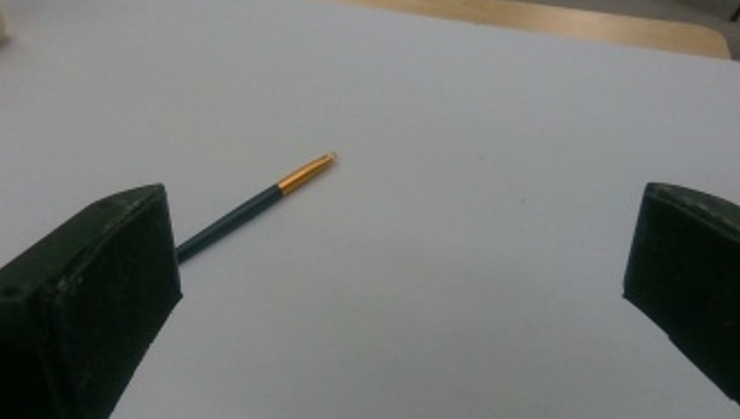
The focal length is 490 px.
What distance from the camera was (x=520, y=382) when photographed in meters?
0.184

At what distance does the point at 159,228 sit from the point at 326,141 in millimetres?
208

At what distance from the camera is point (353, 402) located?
18.0 centimetres

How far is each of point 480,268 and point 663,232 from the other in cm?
14.0

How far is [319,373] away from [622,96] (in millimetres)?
261

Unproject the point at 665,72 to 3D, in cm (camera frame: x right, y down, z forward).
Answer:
(20.3, -9.4, 33.4)

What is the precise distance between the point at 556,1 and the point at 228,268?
220.0cm

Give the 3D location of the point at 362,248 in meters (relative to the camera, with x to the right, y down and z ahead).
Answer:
(-0.004, 0.019, 0.231)

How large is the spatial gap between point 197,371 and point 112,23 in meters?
0.331

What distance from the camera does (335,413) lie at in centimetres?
17.8

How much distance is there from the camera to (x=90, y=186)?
10.32 inches

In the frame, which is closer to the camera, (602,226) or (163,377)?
(163,377)

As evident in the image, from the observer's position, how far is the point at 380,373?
0.188 m

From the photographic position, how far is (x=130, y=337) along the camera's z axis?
7.5 cm

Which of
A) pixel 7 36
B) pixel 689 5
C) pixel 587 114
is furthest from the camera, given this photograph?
pixel 689 5

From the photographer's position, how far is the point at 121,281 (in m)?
0.073

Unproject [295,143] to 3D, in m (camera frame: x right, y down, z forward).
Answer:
(-0.044, -0.039, 0.286)

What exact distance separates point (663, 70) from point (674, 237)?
0.313 meters

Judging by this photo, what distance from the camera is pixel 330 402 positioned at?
0.591 feet

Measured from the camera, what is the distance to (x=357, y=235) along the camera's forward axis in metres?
0.237

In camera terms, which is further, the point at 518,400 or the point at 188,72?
the point at 188,72

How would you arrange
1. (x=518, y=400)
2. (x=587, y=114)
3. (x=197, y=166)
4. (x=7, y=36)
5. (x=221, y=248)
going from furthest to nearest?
(x=7, y=36), (x=587, y=114), (x=197, y=166), (x=221, y=248), (x=518, y=400)

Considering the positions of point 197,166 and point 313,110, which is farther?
point 313,110
